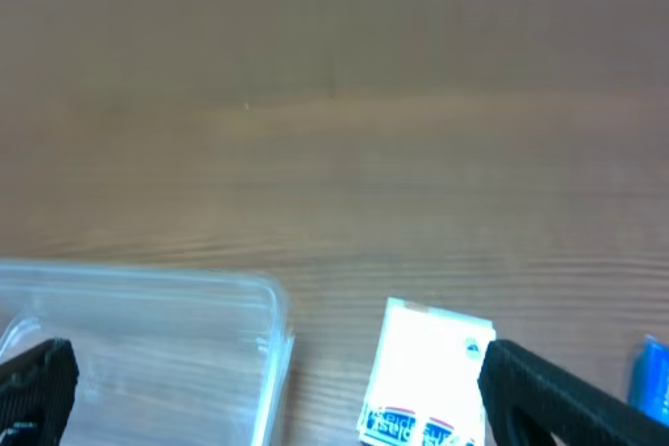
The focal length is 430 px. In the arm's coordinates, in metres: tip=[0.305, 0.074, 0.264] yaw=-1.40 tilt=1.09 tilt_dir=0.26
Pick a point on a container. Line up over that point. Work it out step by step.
Container: at (178, 334)
Where the gripper would land: below the image
Gap right in the image ~ -0.141 m
Gap up in the image ~ 0.123 m
Image right, in the arm's axes = (cos(yaw), sin(yaw)) = (cos(-1.40), sin(-1.40)) = (0.170, -0.985)
Image up, in the arm's axes = (-sin(yaw), cos(yaw)) = (0.985, 0.170)
Move = gap right * image right + gap up * image up = -0.141 * (0.170, -0.985) + 0.123 * (0.985, 0.170) = (0.097, 0.160) m
New position = tip + move = (0.305, 0.074) + (0.097, 0.160) = (0.402, 0.234) m
Distance to move = sqrt(0.097**2 + 0.160**2) = 0.187 m
Lined up already (within 0.02 m)? 0.187 >= 0.02, so no
